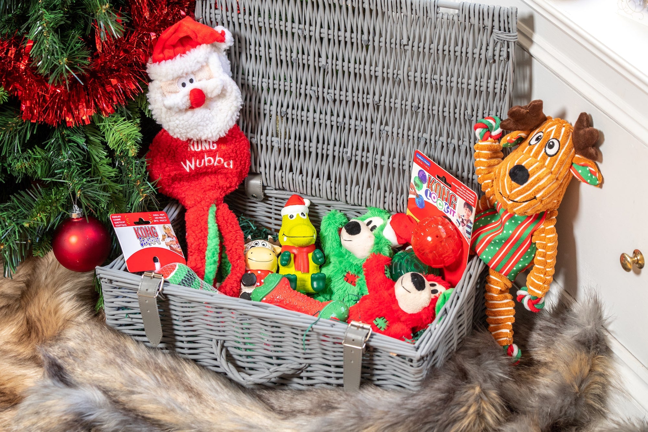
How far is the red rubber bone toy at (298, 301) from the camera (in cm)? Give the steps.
Edge pixels: (253, 290), (348, 315)
Actual span ≈ 14.2 cm
Span in the image = √((348 - 253)² + (315 - 290)²) = 98 px
Focal length ≈ 1280 px
Distance = focal length · actual span / span in the image = 1280 · 14.2 / 98 = 185.5 cm
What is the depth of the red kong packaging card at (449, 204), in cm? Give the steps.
Edge pixels: (415, 150), (454, 286)
Actual span ≈ 20.3 cm
Span in the image = √((454 - 415)² + (286 - 150)²) = 141 px
Distance = focal length · actual span / span in the image = 1280 · 20.3 / 141 = 184.3 cm
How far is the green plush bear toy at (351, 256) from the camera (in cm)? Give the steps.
Edge pixels: (352, 219), (351, 306)
Actual span ≈ 13.0 cm
Span in the image = √((352 - 351)² + (306 - 219)²) = 87 px
Distance = focal length · actual span / span in the image = 1280 · 13.0 / 87 = 191.3 cm
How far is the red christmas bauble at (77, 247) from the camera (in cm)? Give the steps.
Edge pixels: (52, 244), (110, 244)
Actual span ≈ 8.4 cm
Span in the image = 110 - 52 = 58 px
Distance = focal length · actual span / span in the image = 1280 · 8.4 / 58 = 185.4 cm
